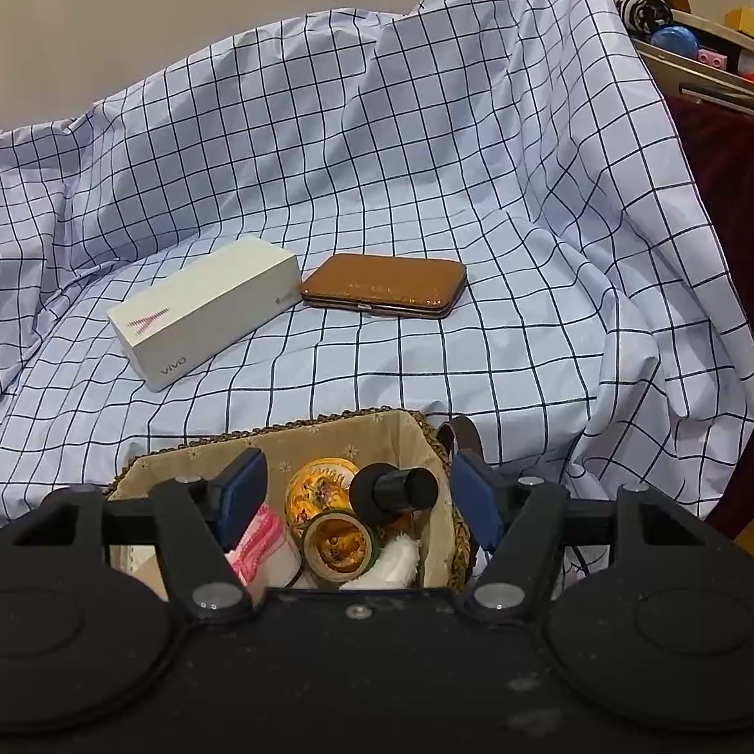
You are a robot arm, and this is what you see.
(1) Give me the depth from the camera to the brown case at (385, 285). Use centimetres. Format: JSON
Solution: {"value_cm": 42.8}
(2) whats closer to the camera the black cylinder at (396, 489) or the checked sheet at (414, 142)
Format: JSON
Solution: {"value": "black cylinder"}
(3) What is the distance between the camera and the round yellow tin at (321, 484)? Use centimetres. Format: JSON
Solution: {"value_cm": 29.6}
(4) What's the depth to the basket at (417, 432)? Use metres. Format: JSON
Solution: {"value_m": 0.296}
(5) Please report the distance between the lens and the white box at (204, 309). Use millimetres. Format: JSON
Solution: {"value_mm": 396}
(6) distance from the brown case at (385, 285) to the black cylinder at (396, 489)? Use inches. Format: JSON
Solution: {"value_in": 8.7}
